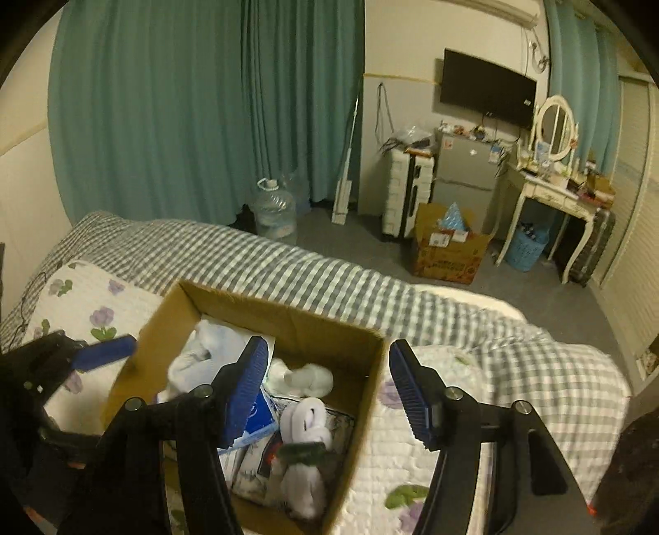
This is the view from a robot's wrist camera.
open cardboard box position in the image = (288, 319)
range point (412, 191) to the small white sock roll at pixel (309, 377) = 145.1 cm
